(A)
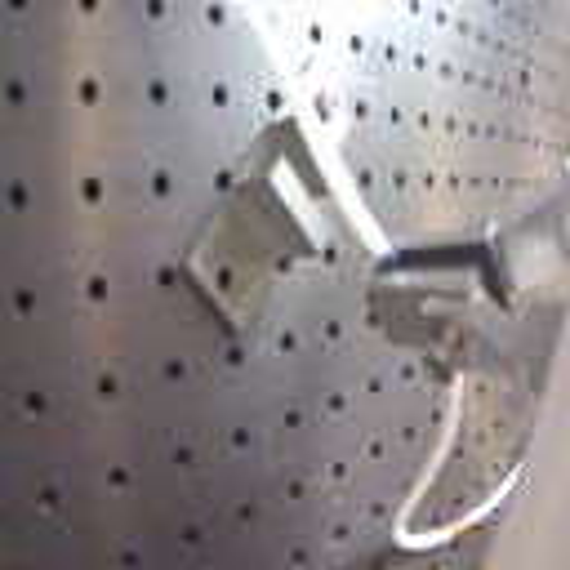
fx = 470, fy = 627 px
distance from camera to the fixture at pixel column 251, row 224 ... 17 centimetres
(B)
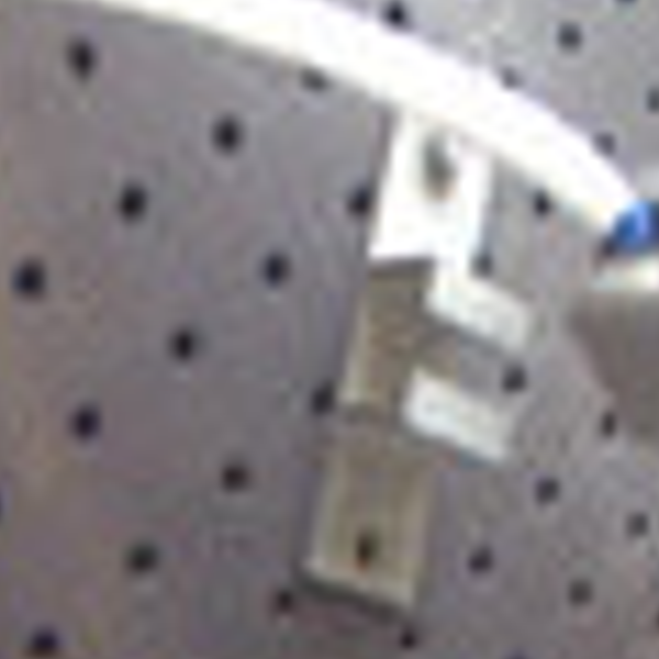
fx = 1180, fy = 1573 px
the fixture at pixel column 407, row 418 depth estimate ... 24 centimetres
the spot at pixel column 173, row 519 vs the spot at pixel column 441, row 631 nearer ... The spot at pixel column 173, row 519
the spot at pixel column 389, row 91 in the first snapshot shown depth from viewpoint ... 22 centimetres
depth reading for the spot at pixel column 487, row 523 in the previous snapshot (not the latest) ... 30 centimetres
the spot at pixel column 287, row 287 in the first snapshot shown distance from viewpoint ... 19 centimetres
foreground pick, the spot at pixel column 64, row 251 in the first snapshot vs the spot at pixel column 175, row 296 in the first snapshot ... The spot at pixel column 64, row 251 in the first snapshot
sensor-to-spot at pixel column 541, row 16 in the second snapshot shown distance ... 29 centimetres
